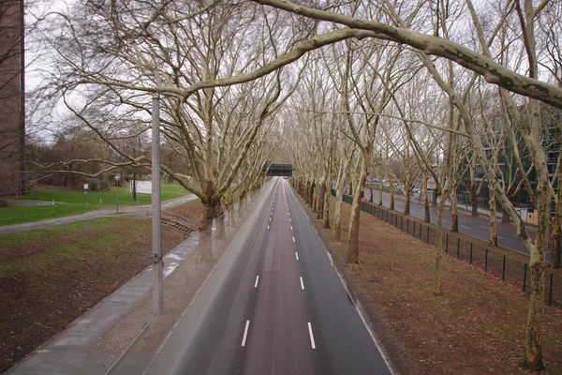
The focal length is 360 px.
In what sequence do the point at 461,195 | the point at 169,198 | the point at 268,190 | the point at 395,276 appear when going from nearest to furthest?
1. the point at 395,276
2. the point at 169,198
3. the point at 461,195
4. the point at 268,190

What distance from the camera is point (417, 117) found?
2766cm

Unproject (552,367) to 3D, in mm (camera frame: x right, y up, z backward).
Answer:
(5652, -3758, -7422)

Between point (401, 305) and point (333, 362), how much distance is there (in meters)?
4.23

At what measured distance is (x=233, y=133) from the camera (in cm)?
1702

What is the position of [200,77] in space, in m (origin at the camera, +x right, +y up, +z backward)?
(-2.97, 4.09, -13.23)

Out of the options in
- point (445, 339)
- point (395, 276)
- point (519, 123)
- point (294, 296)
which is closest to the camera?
point (519, 123)

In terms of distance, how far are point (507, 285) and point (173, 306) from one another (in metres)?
12.3

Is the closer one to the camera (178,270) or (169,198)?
(178,270)

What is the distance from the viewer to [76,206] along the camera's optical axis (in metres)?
27.8

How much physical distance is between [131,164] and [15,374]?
23.7 ft

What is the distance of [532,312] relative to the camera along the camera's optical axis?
283 inches

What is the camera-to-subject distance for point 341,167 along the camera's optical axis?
2327 centimetres

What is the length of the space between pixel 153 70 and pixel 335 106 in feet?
57.5

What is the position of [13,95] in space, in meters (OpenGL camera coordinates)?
(-7.57, 2.61, -10.08)

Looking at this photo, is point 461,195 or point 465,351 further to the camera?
point 461,195

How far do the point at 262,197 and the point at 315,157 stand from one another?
2310cm

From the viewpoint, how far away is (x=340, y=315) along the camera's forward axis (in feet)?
33.7

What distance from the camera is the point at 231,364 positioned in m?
7.43

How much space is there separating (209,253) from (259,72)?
11814mm

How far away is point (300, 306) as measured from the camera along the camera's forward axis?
11016 mm

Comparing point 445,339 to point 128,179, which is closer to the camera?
point 445,339

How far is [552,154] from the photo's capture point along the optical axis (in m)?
36.1
